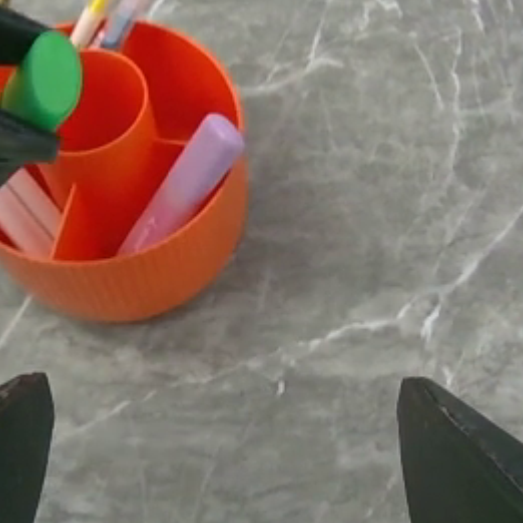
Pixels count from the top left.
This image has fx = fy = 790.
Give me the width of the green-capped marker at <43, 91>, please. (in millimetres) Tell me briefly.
The breadth of the green-capped marker at <43, 91> is about 18 mm.
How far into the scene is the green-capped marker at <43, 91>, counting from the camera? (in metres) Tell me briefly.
In camera coordinates, the green-capped marker at <43, 91> has a depth of 0.221 m.
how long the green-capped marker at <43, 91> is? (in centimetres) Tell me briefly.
The length of the green-capped marker at <43, 91> is about 2.6 cm.
